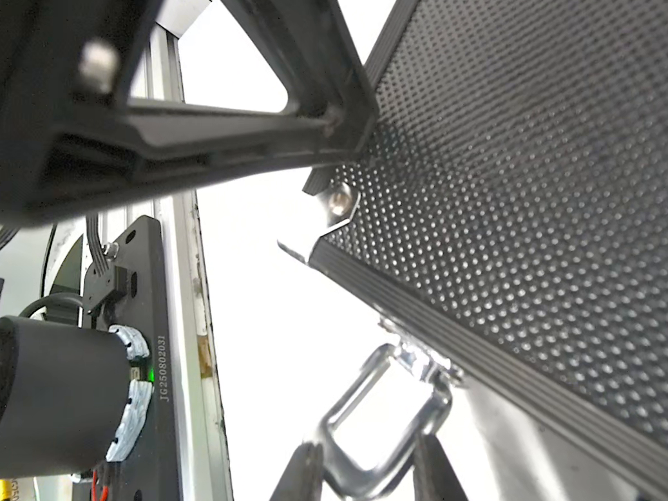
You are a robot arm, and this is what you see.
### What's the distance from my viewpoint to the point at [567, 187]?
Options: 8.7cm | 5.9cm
8.7cm

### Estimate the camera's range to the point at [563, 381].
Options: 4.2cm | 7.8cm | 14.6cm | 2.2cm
7.8cm

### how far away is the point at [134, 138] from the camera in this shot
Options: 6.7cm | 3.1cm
6.7cm

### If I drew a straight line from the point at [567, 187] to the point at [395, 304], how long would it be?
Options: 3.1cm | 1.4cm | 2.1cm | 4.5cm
4.5cm

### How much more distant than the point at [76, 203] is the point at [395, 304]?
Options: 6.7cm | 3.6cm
3.6cm

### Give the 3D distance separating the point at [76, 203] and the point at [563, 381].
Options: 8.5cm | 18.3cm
8.5cm

